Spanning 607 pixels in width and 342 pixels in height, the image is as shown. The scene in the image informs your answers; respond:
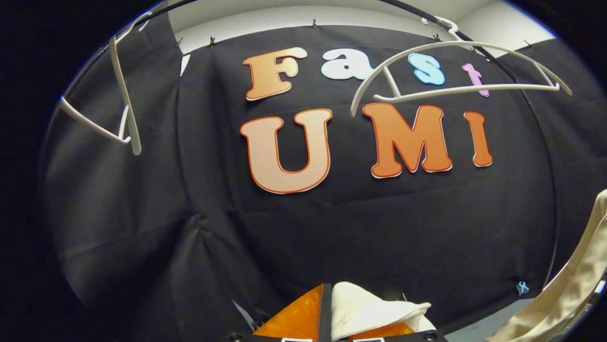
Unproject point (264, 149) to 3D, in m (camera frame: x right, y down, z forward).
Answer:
(-0.134, -0.083, 0.667)

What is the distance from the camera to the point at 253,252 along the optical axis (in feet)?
2.167

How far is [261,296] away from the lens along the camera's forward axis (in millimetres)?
640

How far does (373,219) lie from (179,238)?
0.641 metres

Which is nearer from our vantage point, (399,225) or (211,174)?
(399,225)

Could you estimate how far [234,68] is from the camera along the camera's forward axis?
2.453 feet

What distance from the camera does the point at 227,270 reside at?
24.15 inches

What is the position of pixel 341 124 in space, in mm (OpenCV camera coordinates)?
(126, -182, 652)

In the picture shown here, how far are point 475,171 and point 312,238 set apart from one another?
700mm

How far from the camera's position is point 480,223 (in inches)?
21.00

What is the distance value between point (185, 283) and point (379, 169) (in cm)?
75.0

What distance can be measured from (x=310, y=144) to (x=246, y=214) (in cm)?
34.9

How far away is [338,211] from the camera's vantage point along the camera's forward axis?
60.5 centimetres

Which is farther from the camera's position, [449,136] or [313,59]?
[313,59]

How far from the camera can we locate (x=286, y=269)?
0.628m

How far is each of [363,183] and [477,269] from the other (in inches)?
27.91

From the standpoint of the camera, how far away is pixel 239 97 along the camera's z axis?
0.724 metres

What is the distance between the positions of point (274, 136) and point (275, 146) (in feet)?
0.135

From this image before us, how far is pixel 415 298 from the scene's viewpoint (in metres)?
0.543

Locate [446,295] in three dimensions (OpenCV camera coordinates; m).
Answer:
(0.606, 0.607, 0.527)

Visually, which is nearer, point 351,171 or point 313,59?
point 351,171
